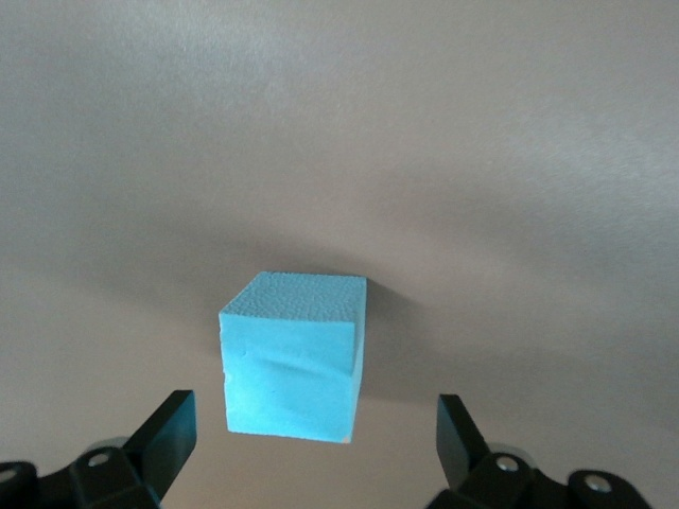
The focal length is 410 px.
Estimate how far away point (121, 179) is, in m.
0.22
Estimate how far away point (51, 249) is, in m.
0.24
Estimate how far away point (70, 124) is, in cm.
21.6
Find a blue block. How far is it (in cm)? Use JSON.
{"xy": [295, 354], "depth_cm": 17.5}
